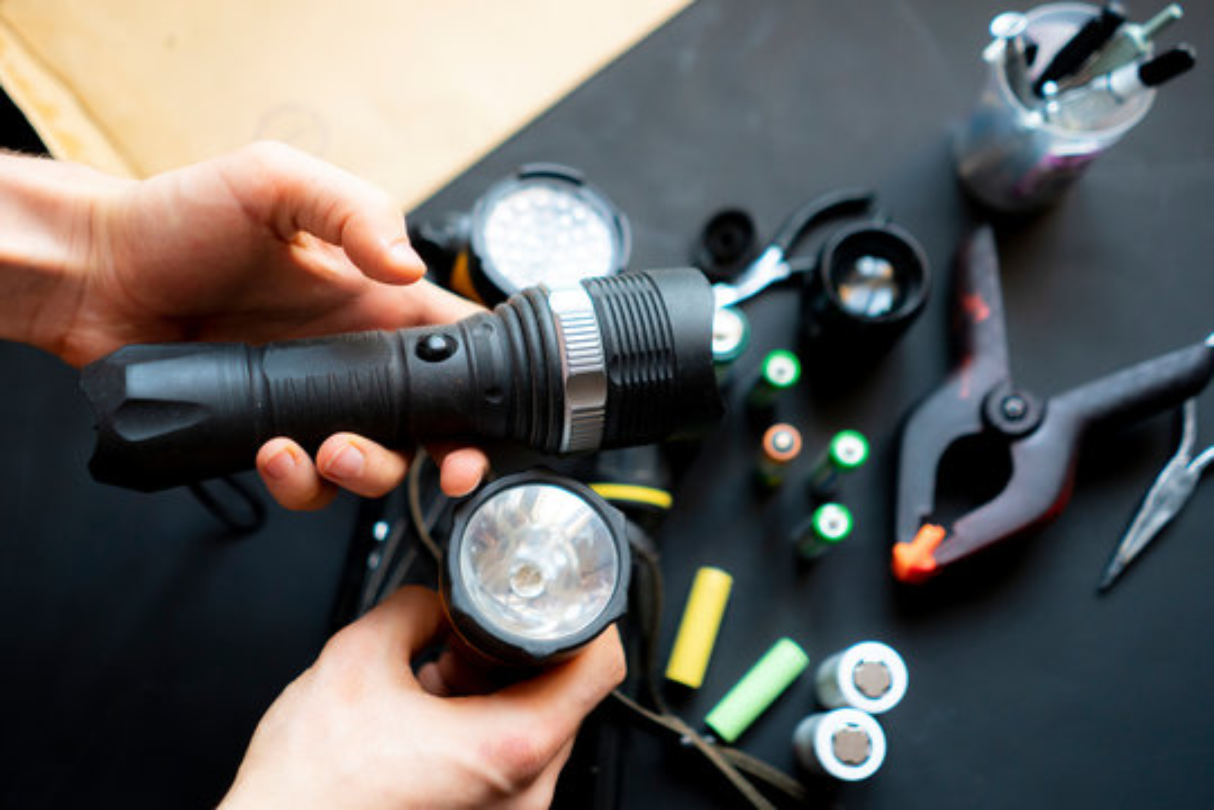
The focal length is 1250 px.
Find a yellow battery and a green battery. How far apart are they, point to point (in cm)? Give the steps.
Yellow battery: at (700, 626), depth ≈ 42.7 cm
Green battery: at (756, 689), depth ≈ 42.4 cm
Gap in the image plane ≈ 2.8 cm
Depth gap = 42.7 − 42.4 = 0.3 cm
Total distance = √(gap in the image plane² + depth gap²) = √(2.8² + 0.3²) = 2.8 cm
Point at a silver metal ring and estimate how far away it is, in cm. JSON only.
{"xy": [581, 370], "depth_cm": 34.0}
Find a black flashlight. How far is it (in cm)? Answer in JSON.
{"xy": [423, 383], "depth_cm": 34.3}
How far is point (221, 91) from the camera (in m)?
0.490
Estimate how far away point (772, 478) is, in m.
0.442
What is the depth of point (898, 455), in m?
0.442
